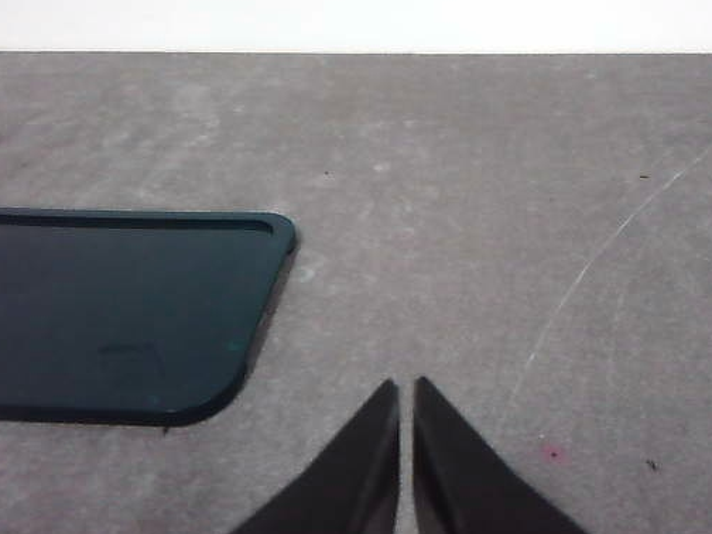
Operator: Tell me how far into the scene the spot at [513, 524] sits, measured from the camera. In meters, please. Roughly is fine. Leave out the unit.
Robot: 0.07
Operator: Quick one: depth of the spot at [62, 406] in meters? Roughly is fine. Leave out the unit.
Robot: 0.28
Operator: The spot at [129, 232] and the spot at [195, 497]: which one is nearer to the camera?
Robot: spot at [195, 497]
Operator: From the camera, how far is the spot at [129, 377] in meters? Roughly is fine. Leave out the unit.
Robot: 0.30
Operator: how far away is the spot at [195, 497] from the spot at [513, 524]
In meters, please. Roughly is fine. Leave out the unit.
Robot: 0.20
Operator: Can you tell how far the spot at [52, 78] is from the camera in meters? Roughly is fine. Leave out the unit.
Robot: 0.66
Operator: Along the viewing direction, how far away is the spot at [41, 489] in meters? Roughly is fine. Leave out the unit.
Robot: 0.25
